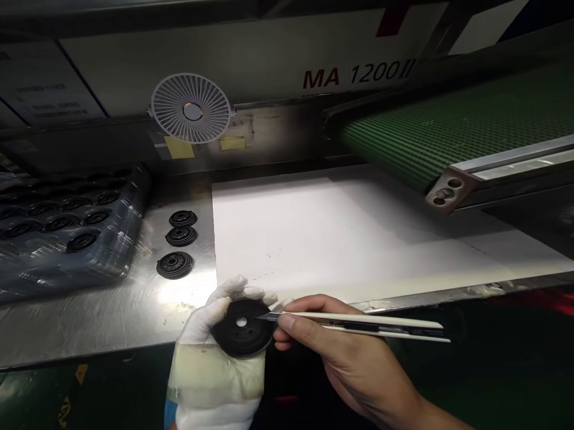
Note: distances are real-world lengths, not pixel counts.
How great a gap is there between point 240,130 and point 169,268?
501mm

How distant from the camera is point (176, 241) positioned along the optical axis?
1.130ft

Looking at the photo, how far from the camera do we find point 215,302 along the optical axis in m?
0.181

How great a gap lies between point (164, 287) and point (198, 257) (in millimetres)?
84

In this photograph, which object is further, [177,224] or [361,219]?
[361,219]

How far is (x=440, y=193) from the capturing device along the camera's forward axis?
28.2 cm

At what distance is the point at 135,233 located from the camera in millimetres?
348

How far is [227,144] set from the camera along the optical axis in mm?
528

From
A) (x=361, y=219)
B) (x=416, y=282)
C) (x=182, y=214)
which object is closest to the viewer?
(x=416, y=282)

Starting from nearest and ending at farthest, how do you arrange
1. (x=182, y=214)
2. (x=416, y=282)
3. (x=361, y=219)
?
1. (x=416, y=282)
2. (x=182, y=214)
3. (x=361, y=219)

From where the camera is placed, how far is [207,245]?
356 millimetres

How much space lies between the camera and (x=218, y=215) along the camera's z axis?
0.426 m

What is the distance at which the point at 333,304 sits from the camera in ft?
0.676

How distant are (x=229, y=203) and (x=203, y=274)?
0.236 metres

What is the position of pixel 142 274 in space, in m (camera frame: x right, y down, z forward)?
(-0.264, 0.147, 0.297)

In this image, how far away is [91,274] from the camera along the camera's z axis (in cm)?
23.9

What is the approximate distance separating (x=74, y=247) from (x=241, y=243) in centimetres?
29.6

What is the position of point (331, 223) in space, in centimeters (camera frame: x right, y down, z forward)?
(9.2, 2.4, 43.9)

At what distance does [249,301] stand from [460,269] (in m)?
0.351

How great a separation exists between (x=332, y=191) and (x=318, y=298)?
15.43 inches

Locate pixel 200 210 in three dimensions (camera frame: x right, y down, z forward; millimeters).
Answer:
(-217, -15, 440)

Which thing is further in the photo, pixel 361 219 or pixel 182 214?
pixel 361 219
